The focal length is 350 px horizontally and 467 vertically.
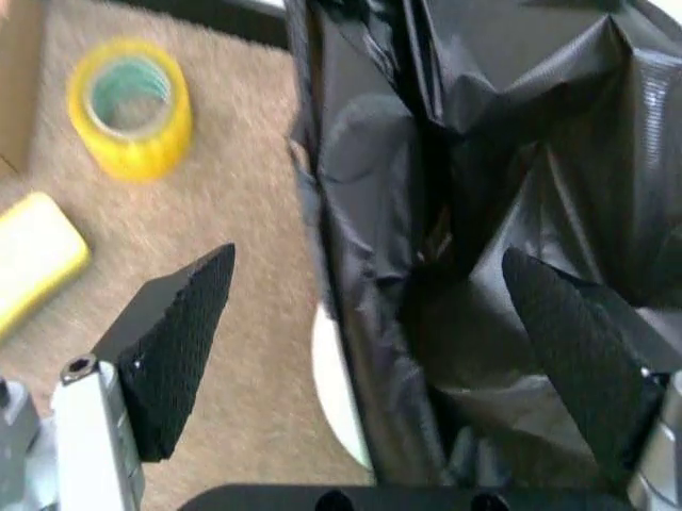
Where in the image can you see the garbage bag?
[480, 213]

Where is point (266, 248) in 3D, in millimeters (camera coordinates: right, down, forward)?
(-90, -8, 420)

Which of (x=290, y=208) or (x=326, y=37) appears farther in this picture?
(x=290, y=208)

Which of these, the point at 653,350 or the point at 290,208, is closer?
the point at 653,350

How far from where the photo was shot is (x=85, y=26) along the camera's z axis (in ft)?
1.453

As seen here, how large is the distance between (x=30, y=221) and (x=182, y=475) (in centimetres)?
24.3

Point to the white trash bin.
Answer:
[336, 373]

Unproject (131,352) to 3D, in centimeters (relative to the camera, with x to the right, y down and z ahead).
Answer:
(-4.5, 1.6, 7.4)

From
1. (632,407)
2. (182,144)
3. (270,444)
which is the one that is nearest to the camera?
(632,407)

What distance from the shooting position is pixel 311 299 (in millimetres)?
414

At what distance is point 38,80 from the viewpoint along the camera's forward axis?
0.411 metres

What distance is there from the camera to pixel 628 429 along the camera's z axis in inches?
3.03

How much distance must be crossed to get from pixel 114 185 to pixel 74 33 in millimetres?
175

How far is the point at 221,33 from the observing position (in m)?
0.481

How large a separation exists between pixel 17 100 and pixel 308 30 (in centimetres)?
40.2

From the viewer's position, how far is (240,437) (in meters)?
0.355

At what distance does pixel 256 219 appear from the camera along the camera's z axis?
42.6cm

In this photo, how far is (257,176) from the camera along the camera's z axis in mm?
442

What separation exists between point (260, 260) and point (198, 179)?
0.358 feet
